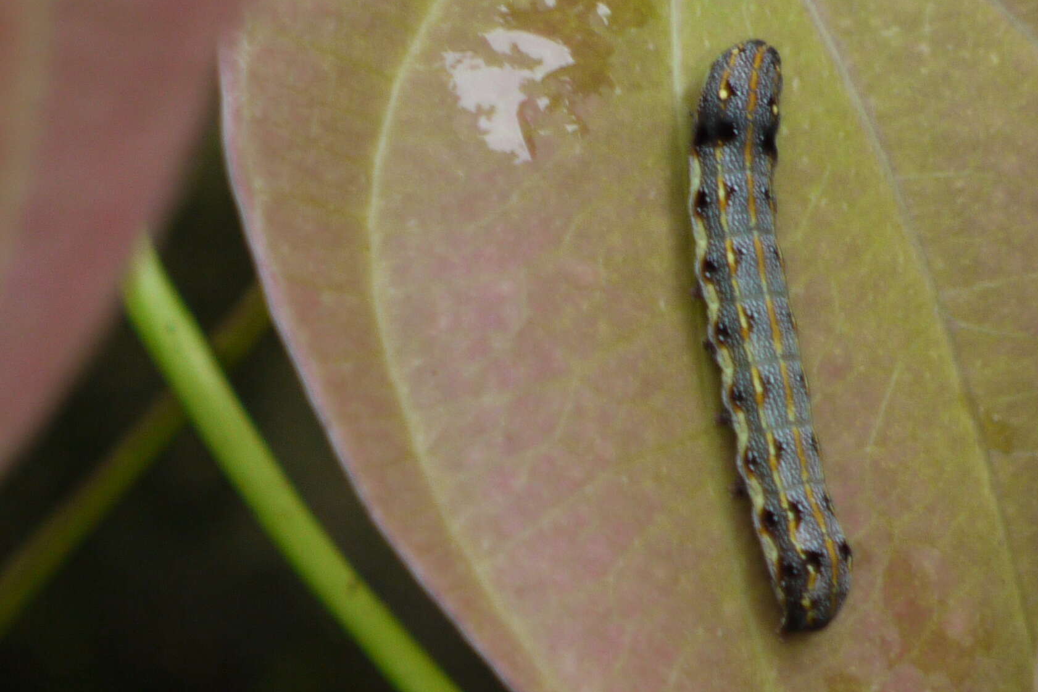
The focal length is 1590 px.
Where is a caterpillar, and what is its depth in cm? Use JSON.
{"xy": [759, 334], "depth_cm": 8.9}
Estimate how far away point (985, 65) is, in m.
0.087
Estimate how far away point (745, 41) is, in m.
0.086
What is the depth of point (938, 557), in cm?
8.5
